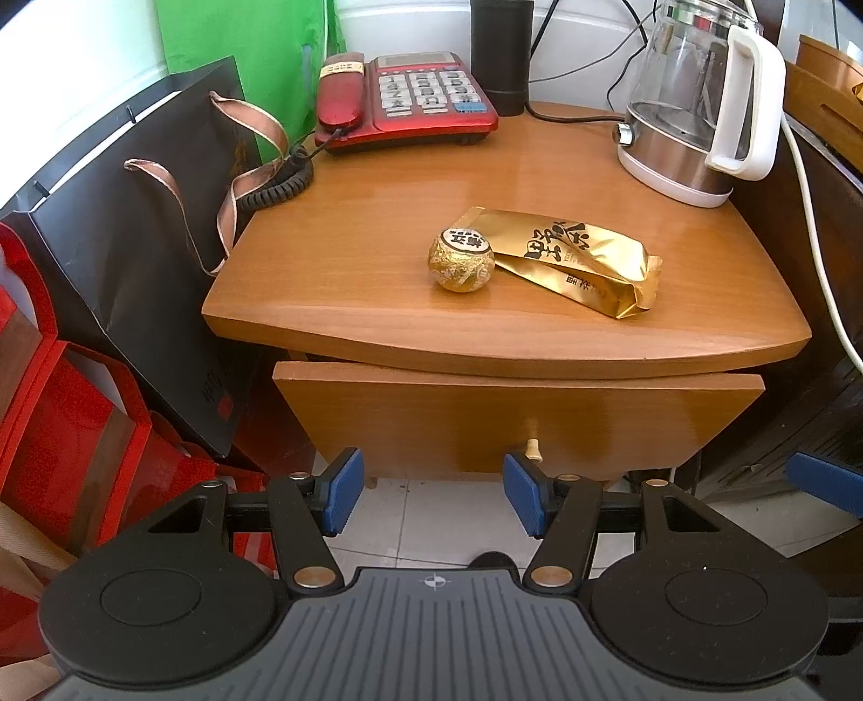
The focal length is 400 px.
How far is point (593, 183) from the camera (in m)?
0.312
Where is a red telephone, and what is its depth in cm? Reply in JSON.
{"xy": [410, 97], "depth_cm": 33.8}
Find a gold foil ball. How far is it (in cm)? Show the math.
Position in the image: (461, 260)
Opposite edges: (428, 258), (494, 261)
Size in the image = √((494 - 428)² + (261 - 258)²) = 66 px
Actual size ≈ 3.6 cm
Distance from the camera = focal length × actual size / size in the image = 400 × 3.6 / 66 = 21.8 cm
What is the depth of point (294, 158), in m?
0.295
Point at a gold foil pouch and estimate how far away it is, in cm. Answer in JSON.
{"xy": [583, 259], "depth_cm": 22.1}
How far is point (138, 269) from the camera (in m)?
0.202
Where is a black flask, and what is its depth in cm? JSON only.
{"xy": [502, 54], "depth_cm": 34.1}
